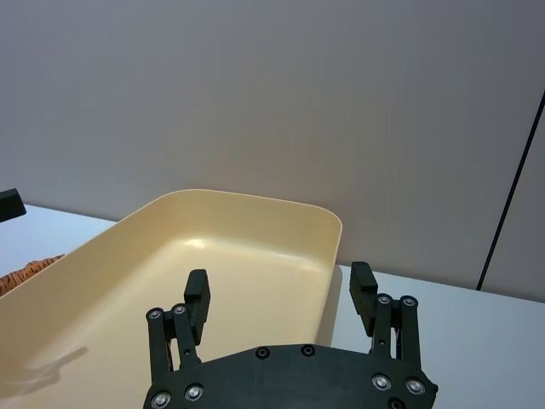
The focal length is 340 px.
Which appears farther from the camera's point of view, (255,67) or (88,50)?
(88,50)

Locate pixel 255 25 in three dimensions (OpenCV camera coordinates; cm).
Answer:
(-2.2, -20.3, 37.6)

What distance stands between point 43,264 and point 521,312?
1.791ft

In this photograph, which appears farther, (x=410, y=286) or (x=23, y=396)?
(x=410, y=286)

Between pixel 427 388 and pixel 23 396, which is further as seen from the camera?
pixel 23 396

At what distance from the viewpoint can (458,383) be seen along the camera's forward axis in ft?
1.005

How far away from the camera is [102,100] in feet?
1.533

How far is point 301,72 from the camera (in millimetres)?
384

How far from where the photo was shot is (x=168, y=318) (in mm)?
149

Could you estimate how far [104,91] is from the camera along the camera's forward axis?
460mm

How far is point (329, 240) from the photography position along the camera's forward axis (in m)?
0.420

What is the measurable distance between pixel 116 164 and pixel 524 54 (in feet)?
1.719

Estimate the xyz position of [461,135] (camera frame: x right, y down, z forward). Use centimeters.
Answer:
(20.7, -7.6, 36.6)

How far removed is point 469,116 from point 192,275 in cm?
34.0

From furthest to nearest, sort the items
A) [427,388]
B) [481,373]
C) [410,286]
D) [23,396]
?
[410,286] > [481,373] > [23,396] > [427,388]

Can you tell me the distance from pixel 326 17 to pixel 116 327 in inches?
15.59

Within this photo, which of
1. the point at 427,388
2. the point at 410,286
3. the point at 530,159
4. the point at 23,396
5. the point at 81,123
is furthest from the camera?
the point at 81,123

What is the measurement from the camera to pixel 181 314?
149mm

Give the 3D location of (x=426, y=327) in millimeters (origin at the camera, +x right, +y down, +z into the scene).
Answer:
(167, 135, 365)

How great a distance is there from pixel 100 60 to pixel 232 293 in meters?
0.352

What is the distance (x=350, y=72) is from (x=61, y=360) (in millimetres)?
412

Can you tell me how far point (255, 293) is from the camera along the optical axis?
0.402 meters

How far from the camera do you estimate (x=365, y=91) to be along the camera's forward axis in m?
0.374
